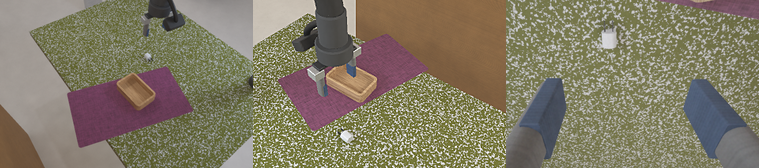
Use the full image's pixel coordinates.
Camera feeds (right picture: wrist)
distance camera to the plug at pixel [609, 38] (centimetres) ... 24.8
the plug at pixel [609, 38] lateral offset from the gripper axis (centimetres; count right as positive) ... -1.2
